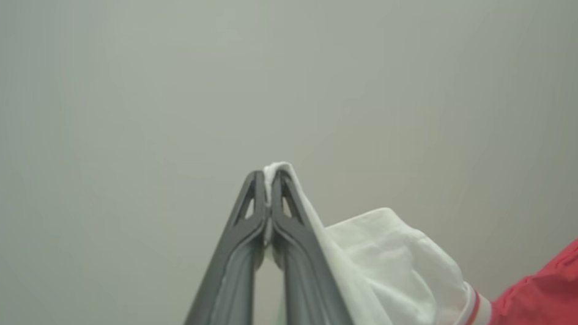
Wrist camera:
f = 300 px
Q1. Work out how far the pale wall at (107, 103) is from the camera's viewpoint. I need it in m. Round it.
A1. 0.40 meters

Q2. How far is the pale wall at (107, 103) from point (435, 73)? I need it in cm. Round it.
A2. 50 centimeters

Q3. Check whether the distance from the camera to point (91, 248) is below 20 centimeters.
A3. no

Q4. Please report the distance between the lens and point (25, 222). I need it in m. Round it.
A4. 0.35 meters

